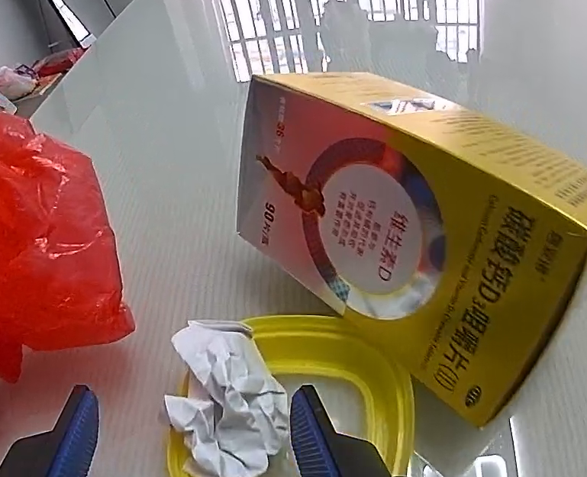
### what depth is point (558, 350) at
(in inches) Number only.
6.3

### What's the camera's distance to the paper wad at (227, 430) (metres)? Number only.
0.123

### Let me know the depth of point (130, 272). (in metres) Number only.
0.211

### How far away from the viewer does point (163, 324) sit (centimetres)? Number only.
18.7

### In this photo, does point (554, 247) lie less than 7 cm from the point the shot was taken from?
no

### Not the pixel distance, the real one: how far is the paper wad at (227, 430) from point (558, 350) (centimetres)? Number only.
13.1

